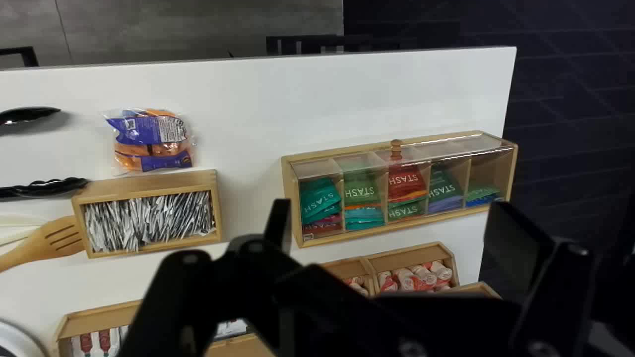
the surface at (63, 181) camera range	493 mm
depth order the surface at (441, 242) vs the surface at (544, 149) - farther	the surface at (544, 149)
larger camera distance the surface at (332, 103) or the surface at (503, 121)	the surface at (503, 121)
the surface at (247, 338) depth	510 mm
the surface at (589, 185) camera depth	1863 mm
